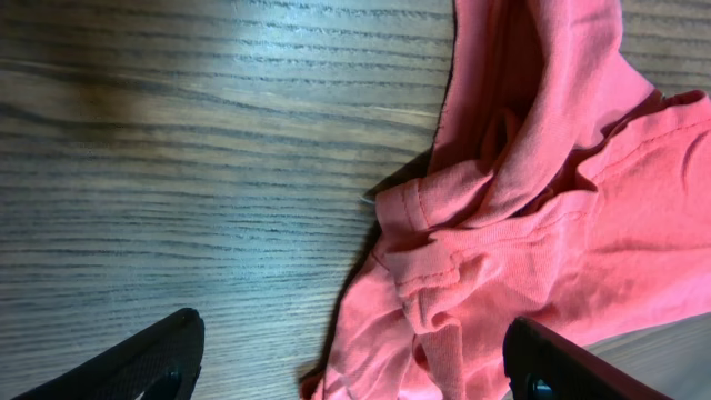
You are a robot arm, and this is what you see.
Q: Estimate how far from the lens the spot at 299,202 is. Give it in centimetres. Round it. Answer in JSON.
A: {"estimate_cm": 14}
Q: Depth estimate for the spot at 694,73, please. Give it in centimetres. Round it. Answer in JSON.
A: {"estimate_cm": 19}
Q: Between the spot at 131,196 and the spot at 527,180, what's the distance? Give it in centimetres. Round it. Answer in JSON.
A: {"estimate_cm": 14}
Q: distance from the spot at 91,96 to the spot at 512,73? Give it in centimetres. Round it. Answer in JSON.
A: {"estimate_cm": 14}
